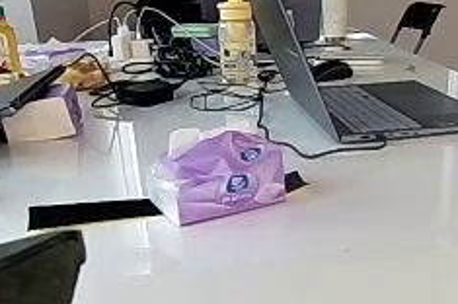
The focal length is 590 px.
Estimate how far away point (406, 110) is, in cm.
90.3
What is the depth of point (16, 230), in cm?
57.3
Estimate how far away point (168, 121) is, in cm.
93.8
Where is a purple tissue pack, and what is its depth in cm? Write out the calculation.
Location: (230, 174)
Edge pixels: (151, 192), (282, 159)
Apparent size = sqrt((282 - 151)^2 + (192 - 159)^2) = 135 px
Actual size ≈ 13.5 cm
Distance from the camera = focal length * actual size / apparent size = 590 * 13.5 / 135 = 59.0 cm
